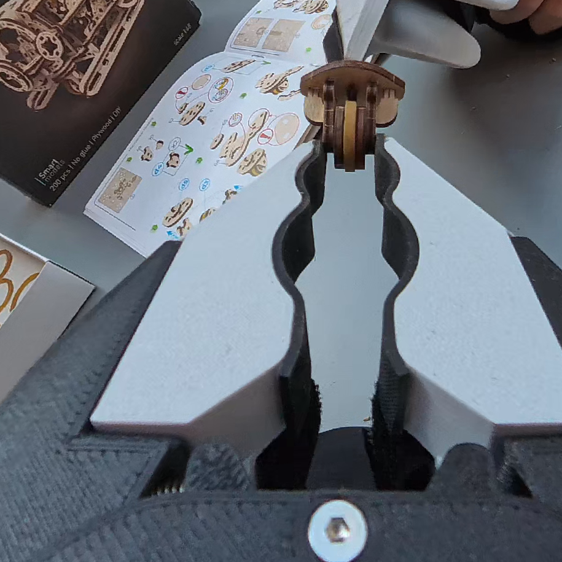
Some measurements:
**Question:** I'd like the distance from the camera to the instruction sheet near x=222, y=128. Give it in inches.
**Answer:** 11.6 inches.

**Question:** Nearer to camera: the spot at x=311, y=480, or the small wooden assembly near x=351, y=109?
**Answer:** The small wooden assembly near x=351, y=109.

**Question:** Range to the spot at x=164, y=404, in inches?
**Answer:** 2.9 inches.

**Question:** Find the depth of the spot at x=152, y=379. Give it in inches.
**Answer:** 3.0 inches.

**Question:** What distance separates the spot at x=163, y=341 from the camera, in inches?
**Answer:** 3.2 inches.

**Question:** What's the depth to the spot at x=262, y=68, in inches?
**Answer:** 12.1 inches.

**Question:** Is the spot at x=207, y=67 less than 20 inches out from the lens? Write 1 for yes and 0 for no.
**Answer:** 1

